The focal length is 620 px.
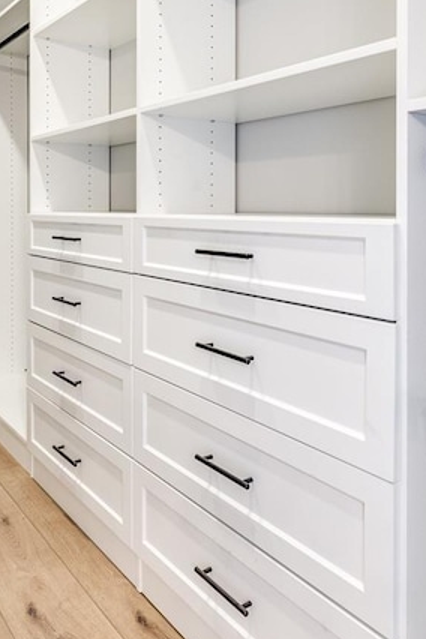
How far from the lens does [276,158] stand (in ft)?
5.63

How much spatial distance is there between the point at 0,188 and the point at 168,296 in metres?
1.98

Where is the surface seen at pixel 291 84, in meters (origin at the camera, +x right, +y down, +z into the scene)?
(0.17, -0.51, 1.28)

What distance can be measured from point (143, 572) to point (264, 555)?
580 millimetres

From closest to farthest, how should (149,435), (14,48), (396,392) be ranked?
(396,392) → (149,435) → (14,48)

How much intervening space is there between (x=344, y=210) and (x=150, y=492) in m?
0.90

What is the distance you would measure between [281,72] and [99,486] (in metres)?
1.38

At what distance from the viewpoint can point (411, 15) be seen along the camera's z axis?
972mm

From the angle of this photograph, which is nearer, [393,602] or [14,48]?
[393,602]

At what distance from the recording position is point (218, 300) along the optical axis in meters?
1.43

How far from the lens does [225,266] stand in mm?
1401

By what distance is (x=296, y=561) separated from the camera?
4.31 feet

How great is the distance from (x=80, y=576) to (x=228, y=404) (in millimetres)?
846

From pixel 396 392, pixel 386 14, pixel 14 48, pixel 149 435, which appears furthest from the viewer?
pixel 14 48

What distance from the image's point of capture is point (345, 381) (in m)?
1.16

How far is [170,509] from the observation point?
1683 mm

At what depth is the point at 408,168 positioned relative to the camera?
1.02 metres

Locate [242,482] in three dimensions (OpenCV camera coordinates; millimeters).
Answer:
(50, 318, 1385)

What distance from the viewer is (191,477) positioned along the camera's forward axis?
5.24 ft

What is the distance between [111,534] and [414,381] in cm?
121

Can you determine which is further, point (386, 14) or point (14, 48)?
point (14, 48)

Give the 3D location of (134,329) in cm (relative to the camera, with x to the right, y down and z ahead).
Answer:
(-23, 1, 174)

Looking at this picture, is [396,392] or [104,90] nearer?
[396,392]
